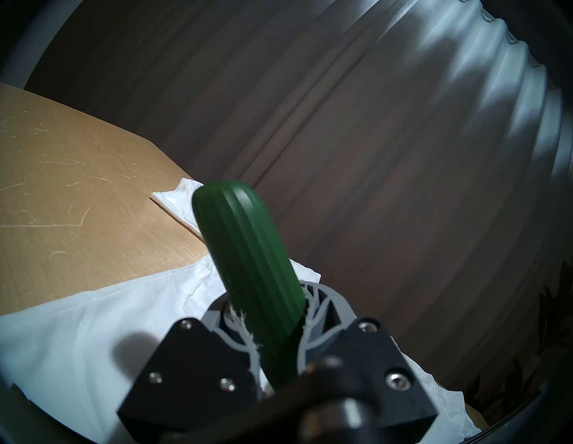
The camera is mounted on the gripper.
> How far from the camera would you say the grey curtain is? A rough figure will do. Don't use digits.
Nine hundred eighty-four millimetres.
